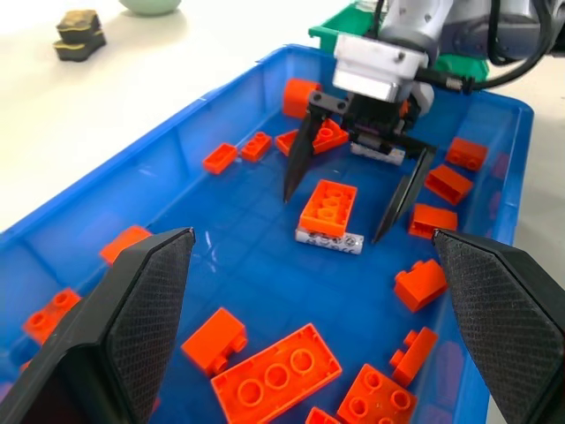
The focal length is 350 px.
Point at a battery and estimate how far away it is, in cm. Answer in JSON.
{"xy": [350, 243], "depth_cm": 23.2}
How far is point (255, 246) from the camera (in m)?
0.244
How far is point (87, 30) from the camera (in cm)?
43.0
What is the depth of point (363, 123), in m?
0.243
